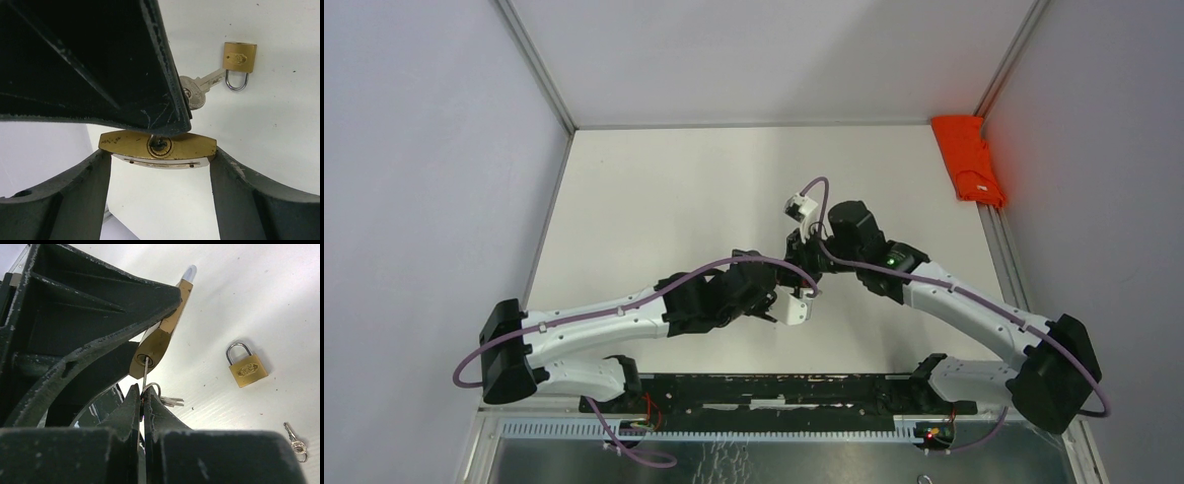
Q: Does the smaller padlock seen at 246,369 sit beyond the 60 centimeters mark from the camera? Write 1 for yes and 0 for no.
A: 0
Q: please estimate depth for the key seen at 145,371
A: 15.4 centimeters
Q: Is pixel 317,295 or pixel 198,333 the nearer one?
A: pixel 317,295
